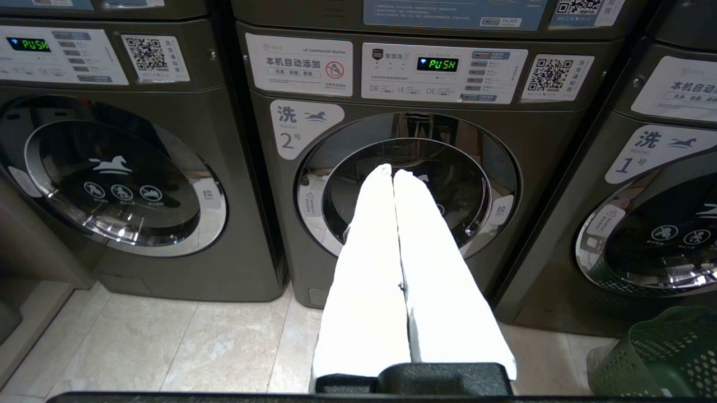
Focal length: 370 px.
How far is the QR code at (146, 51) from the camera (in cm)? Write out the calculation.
Actual size ≈ 5.9 cm
Edge pixels: (145, 70), (147, 38)
Apparent size = √((147 - 145)² + (70 - 38)²) = 32 px
Distance = focal length · actual size / apparent size = 370 · 5.9 / 32 = 68.2 cm
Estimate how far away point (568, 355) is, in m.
1.229
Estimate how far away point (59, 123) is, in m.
0.802
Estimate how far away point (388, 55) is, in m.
0.625
